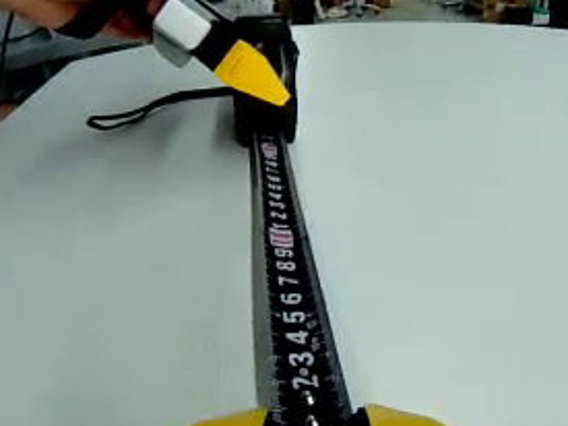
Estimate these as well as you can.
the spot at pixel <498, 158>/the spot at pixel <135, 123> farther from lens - The spot at pixel <135, 123>.
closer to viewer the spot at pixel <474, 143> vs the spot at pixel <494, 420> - The spot at pixel <494, 420>.
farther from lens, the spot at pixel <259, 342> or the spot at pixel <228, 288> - The spot at pixel <228, 288>.
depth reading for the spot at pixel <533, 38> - 59.9 cm.
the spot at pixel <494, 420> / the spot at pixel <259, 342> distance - 9.3 cm.
